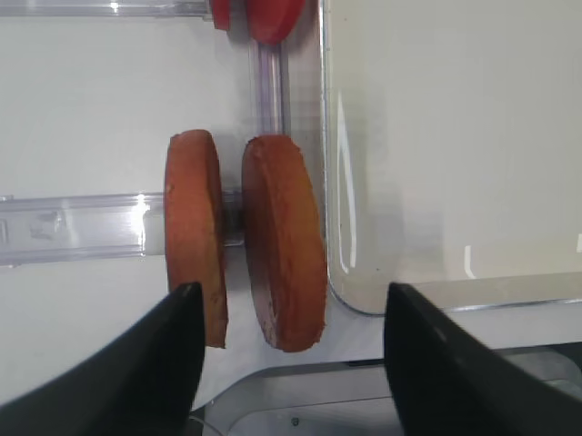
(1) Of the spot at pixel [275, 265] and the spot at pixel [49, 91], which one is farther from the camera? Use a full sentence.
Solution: Ranking the spot at pixel [49, 91] and the spot at pixel [275, 265] by depth, the farther comes out as the spot at pixel [49, 91].
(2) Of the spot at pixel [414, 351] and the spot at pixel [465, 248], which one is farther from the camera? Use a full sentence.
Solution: Ranking the spot at pixel [465, 248] and the spot at pixel [414, 351] by depth, the farther comes out as the spot at pixel [465, 248].
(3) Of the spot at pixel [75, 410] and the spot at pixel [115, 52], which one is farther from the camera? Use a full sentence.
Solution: Ranking the spot at pixel [115, 52] and the spot at pixel [75, 410] by depth, the farther comes out as the spot at pixel [115, 52].
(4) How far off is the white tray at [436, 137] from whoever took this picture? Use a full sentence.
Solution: From the viewpoint of this photo, the white tray at [436, 137] is 26.1 cm away.
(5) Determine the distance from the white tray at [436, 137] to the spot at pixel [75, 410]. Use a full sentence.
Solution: The distance from the white tray at [436, 137] to the spot at pixel [75, 410] is 23.8 cm.
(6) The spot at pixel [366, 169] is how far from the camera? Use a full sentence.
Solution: The spot at pixel [366, 169] is at a depth of 25.8 cm.
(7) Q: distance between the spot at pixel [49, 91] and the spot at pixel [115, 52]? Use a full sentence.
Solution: The distance from the spot at pixel [49, 91] to the spot at pixel [115, 52] is 3.9 cm.
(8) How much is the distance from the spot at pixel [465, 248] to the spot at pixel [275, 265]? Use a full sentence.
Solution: Measured in 3D, the distance from the spot at pixel [465, 248] to the spot at pixel [275, 265] is 15.7 cm.
